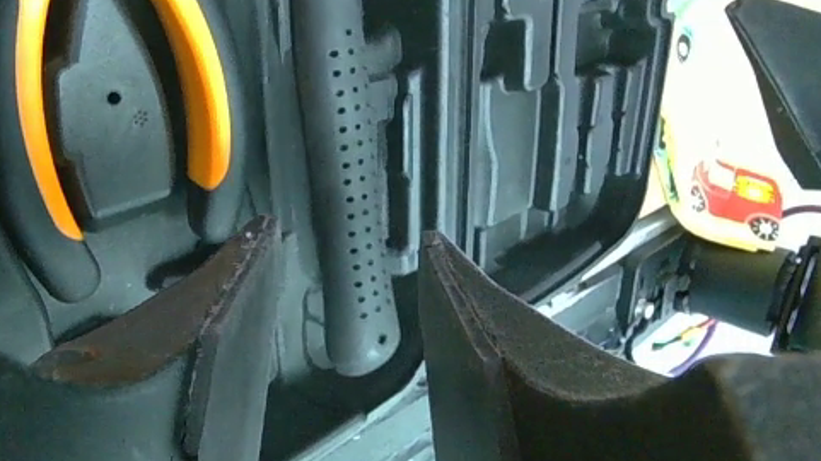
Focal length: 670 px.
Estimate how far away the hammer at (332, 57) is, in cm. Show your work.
Physical span ≈ 1.7 cm
Opposite edges: (296, 62), (364, 54)
Span in pixels = √((364 - 296)² + (62 - 54)²) = 68 px
Depth = focal length · physical span / span in pixels = 670 · 1.7 / 68 = 16.8 cm
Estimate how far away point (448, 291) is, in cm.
10.3
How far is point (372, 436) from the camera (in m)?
0.270
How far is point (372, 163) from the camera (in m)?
0.171
